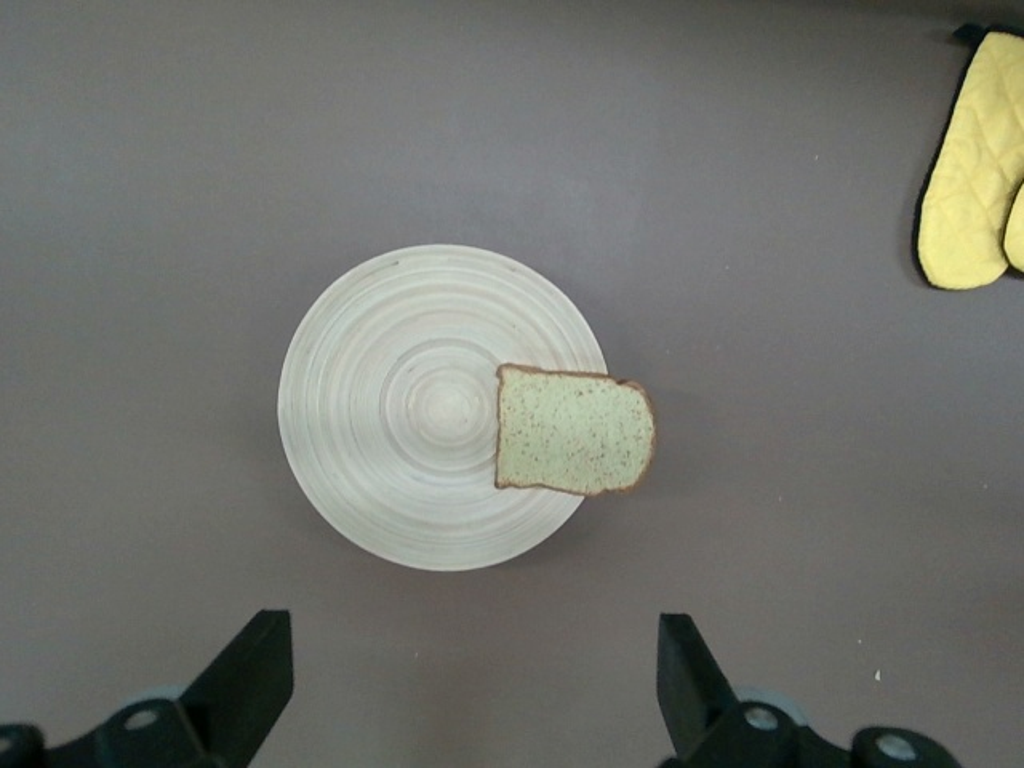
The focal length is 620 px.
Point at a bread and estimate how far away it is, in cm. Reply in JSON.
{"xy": [573, 431], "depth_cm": 54.7}
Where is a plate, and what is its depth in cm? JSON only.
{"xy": [396, 352], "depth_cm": 56.9}
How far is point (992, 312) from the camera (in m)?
0.592
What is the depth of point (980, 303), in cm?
59.1
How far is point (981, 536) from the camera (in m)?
0.625
